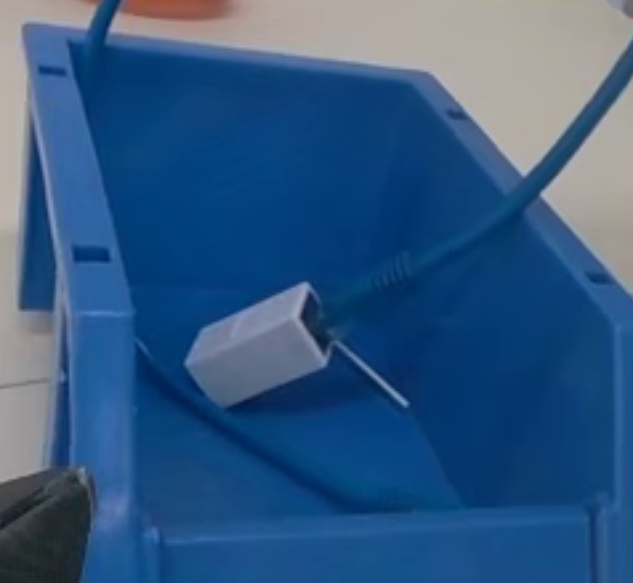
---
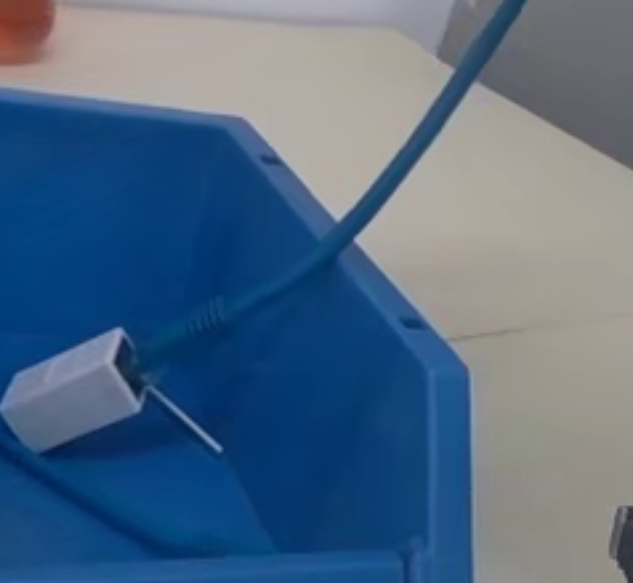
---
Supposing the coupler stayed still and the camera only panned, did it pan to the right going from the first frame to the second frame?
yes
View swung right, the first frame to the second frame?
yes
